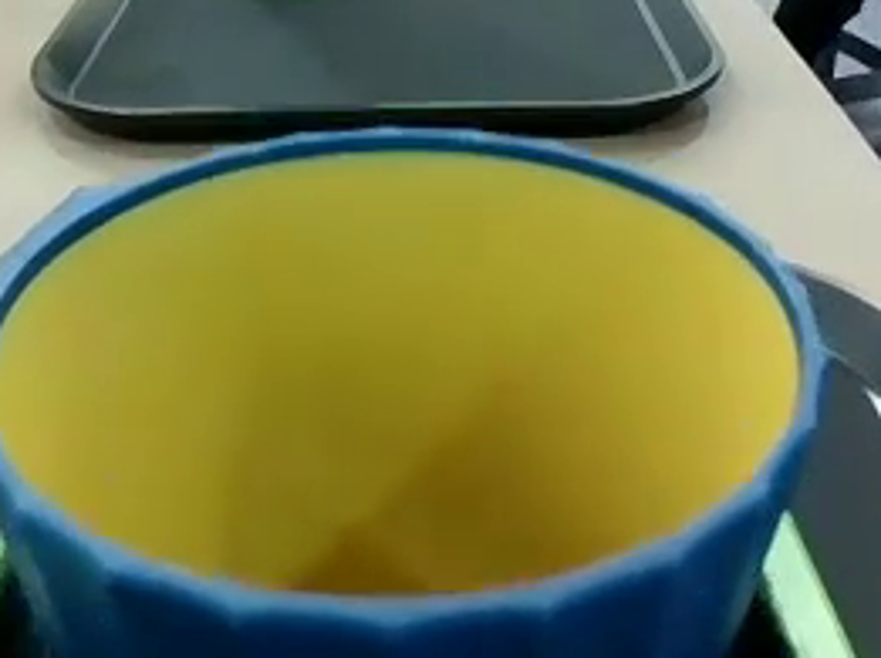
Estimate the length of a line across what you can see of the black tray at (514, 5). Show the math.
True size ≈ 27.0 cm
Edge pixels: (71, 10), (686, 4)
Apparent size = √((686 - 71)² + (10 - 4)²) = 615 px
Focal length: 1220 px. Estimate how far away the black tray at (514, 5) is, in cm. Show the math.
Depth = focal length · true size / apparent size = 1220 · 27.0 / 615 = 53.6 cm
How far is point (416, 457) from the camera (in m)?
0.14
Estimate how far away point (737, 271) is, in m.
0.11
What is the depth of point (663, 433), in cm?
12.2
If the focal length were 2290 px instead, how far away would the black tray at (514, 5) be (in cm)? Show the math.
Depth = focal length · true size / apparent size = 2290 · 27.0 / 615 = 100.5 cm
